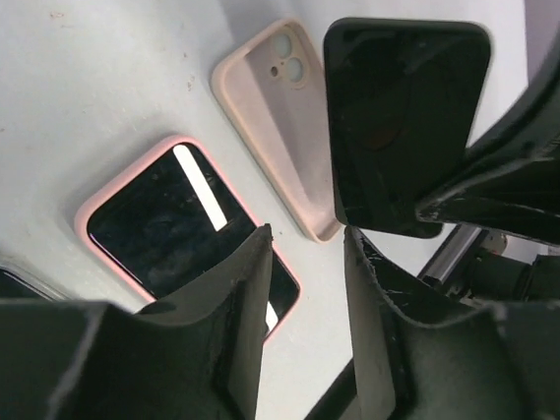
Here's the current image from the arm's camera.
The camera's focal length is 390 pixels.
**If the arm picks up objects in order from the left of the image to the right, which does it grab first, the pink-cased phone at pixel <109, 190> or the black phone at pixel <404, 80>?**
the pink-cased phone

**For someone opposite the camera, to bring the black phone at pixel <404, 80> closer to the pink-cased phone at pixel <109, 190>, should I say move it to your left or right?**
right

